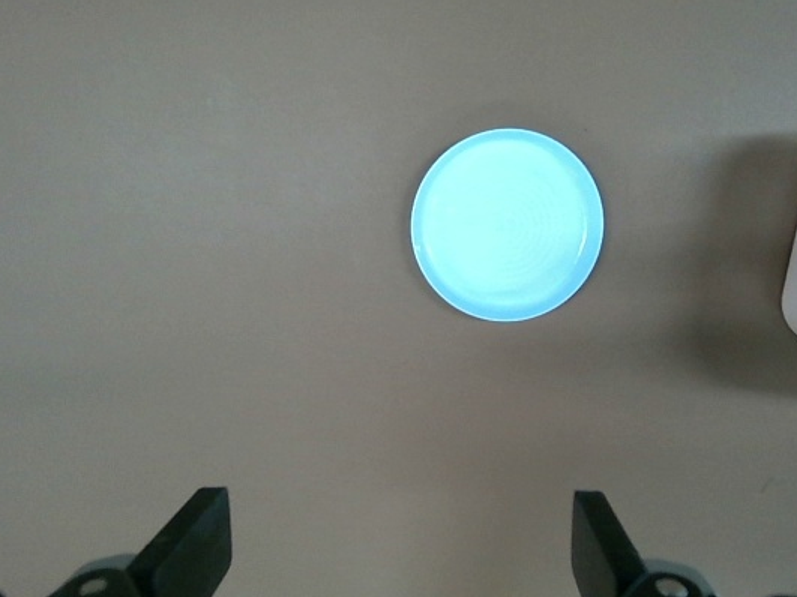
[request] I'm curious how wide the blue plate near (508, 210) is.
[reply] around 18.6 centimetres
